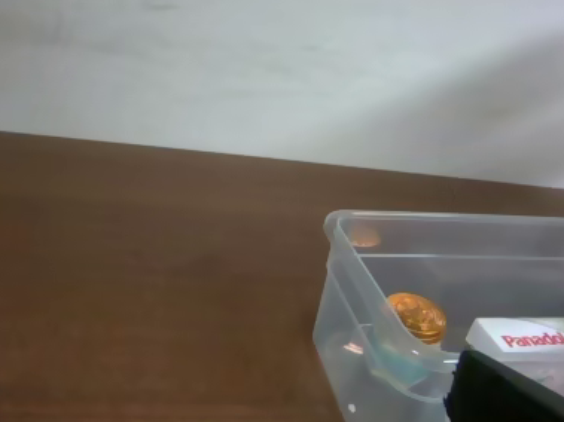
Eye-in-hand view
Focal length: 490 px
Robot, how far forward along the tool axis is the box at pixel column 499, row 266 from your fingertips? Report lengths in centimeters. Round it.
24 cm.
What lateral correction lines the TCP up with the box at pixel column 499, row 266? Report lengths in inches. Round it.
Right: 8 in.
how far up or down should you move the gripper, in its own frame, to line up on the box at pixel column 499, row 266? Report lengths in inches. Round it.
Down: 5 in.
